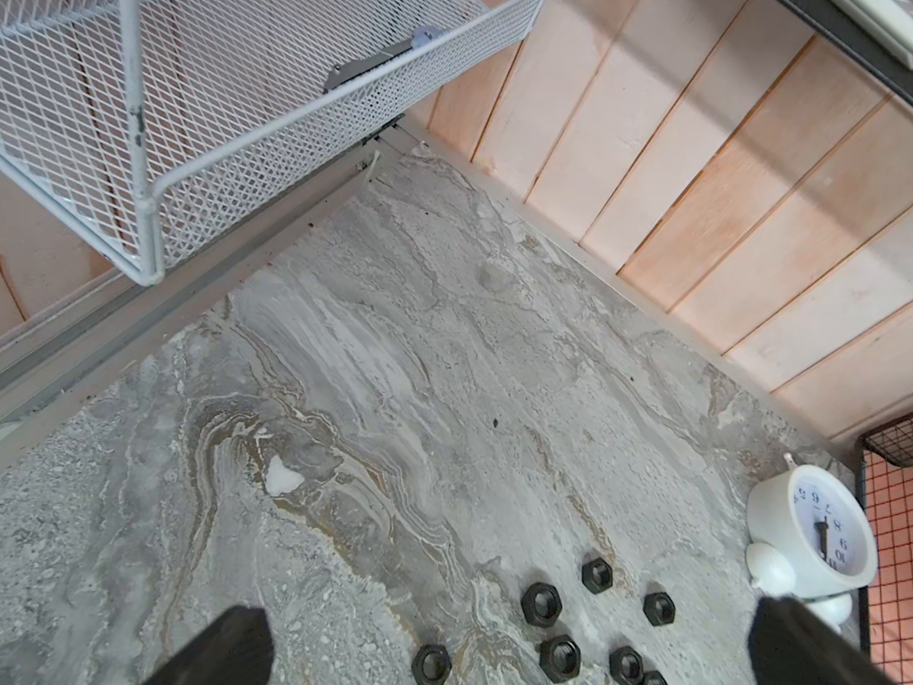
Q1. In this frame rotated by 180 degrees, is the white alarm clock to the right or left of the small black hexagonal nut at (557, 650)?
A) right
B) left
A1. B

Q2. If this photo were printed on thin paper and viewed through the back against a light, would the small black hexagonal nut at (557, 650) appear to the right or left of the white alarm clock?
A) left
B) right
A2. B

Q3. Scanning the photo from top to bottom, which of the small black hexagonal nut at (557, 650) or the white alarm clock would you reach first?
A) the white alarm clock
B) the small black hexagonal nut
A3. A

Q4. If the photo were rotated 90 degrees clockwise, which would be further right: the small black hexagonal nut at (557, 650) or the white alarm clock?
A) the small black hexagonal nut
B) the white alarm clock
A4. B

